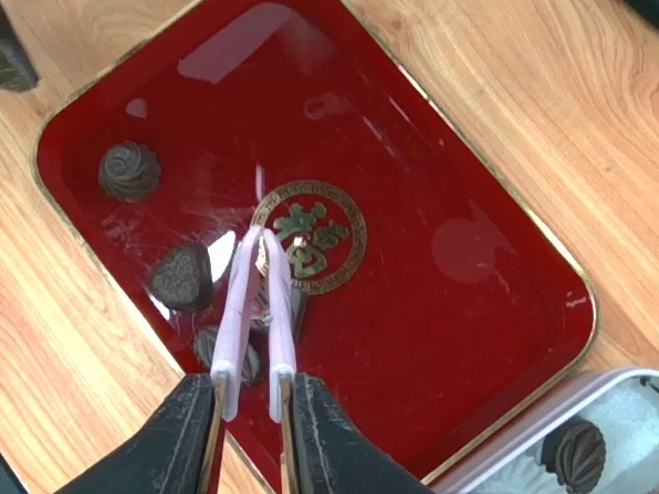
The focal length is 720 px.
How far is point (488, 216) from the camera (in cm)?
33.4
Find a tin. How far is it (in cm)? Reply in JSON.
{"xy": [638, 379], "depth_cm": 28.7}
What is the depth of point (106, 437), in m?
0.336
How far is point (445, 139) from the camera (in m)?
0.337
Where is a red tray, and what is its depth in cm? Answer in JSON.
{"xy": [446, 247], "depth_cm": 33.4}
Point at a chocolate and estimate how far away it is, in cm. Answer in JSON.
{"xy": [182, 274], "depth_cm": 32.4}
